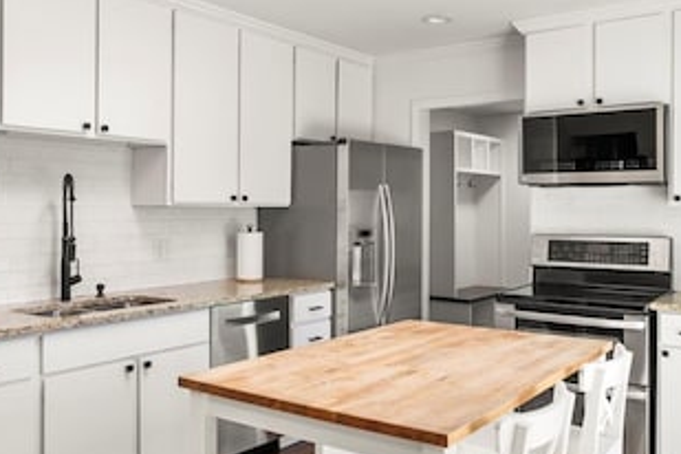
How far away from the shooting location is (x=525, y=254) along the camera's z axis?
5.86 metres

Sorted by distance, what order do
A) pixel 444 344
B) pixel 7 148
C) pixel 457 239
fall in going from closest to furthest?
pixel 444 344 → pixel 7 148 → pixel 457 239

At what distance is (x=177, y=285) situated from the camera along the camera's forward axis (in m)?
4.23

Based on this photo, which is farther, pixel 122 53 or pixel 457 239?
pixel 457 239

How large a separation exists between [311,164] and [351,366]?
2.52 meters

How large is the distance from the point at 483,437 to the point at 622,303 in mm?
1667

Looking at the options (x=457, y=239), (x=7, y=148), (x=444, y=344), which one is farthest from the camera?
(x=457, y=239)

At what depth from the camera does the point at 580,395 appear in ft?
11.6

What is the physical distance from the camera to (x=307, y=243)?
445cm

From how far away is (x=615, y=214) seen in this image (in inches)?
162

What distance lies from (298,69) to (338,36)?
331mm

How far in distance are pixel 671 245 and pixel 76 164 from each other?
10.5 ft

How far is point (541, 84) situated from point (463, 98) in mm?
807

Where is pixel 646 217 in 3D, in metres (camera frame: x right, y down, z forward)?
(1.75, -0.06, 4.00)

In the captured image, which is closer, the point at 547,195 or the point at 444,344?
the point at 444,344

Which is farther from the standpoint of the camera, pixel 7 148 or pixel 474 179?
pixel 474 179

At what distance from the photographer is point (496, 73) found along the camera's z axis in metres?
4.69

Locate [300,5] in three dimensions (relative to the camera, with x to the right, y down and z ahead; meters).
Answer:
(-0.20, -1.20, 4.00)

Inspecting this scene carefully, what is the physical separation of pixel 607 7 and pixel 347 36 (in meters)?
1.61

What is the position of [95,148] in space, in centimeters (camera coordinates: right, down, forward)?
(-124, -40, 381)

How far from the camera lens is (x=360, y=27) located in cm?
443

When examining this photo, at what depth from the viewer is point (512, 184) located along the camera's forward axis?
19.4 feet

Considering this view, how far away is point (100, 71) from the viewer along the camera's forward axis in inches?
138
